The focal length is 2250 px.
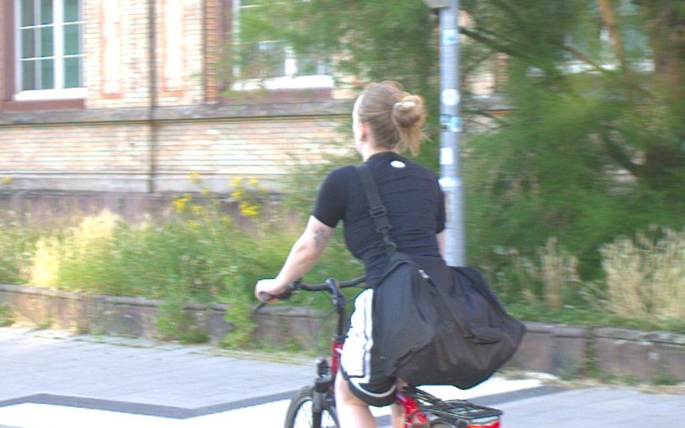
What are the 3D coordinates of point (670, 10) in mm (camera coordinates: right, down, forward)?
(2341, -1443, 16184)

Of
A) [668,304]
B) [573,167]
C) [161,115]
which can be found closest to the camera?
[668,304]

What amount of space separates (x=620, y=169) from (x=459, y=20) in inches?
79.2

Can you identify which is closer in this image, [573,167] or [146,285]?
[573,167]

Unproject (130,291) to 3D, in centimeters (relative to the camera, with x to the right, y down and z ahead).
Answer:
(-164, 60, 1736)

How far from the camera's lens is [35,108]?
29.7 meters

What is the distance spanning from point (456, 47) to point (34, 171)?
47.1 ft

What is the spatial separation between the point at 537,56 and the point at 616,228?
6.28 feet

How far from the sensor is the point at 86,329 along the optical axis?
684 inches

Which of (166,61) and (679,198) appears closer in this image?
(679,198)

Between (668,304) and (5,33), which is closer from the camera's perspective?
(668,304)

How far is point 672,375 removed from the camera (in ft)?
42.4

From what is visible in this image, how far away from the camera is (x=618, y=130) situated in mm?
14810

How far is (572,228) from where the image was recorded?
14.8 m

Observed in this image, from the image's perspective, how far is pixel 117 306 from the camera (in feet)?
56.9

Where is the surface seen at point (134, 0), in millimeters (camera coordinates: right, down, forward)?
(-2563, -2616, 27627)

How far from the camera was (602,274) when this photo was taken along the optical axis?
1451 cm

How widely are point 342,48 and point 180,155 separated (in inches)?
448

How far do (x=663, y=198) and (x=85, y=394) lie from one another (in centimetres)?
385

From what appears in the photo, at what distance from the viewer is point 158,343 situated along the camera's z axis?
16.6 meters

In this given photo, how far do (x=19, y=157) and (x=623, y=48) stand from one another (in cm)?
1523

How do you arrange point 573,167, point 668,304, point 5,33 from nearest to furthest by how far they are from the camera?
point 668,304
point 573,167
point 5,33

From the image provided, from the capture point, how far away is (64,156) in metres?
28.9
